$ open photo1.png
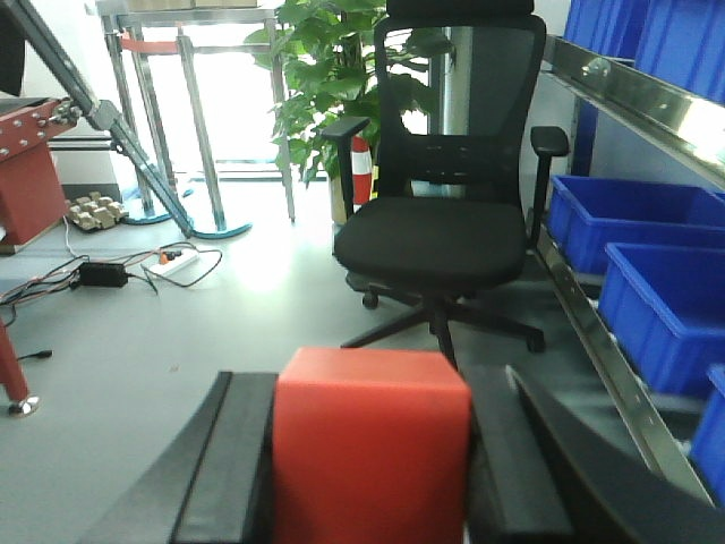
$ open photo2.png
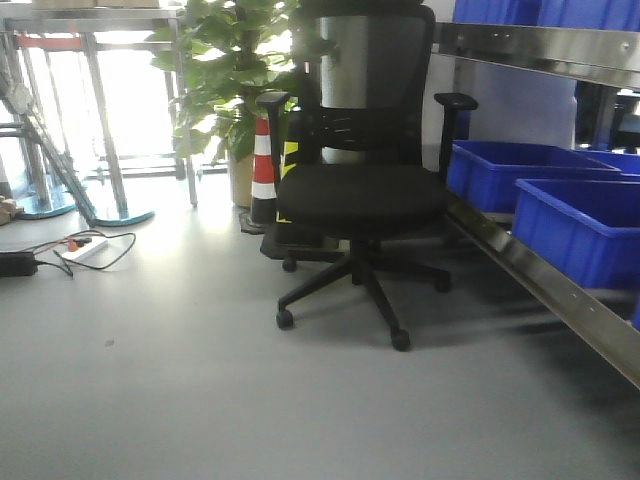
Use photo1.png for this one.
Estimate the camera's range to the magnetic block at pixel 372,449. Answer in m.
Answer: 0.09
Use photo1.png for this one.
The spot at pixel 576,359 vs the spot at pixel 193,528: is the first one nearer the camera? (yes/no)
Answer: No
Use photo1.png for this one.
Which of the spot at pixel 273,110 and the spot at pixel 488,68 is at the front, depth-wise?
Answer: spot at pixel 488,68
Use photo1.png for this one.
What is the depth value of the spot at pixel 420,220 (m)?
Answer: 1.56
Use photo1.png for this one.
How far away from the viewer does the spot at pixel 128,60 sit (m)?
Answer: 2.49
